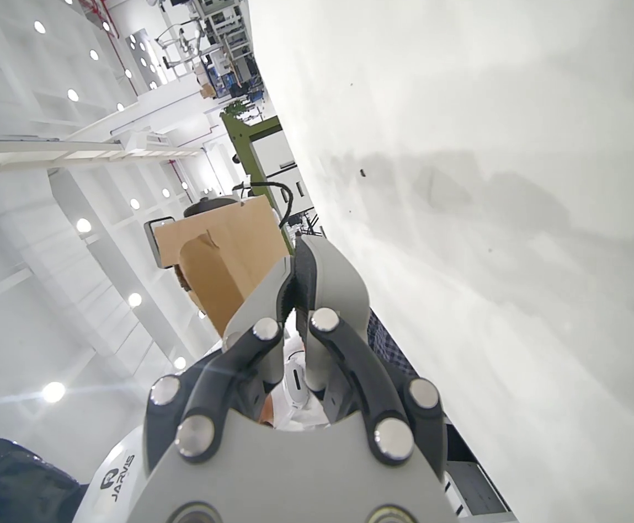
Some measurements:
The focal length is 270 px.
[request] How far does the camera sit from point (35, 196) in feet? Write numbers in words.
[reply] eleven feet
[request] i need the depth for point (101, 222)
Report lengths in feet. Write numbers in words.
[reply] thirteen feet
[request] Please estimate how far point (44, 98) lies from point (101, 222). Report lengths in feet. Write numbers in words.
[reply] seven feet
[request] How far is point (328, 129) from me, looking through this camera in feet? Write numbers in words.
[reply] one foot
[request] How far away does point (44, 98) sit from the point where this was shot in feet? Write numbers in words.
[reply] eleven feet
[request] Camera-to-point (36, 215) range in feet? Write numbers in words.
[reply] eleven feet
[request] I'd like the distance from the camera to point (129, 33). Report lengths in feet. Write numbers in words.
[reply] fifteen feet
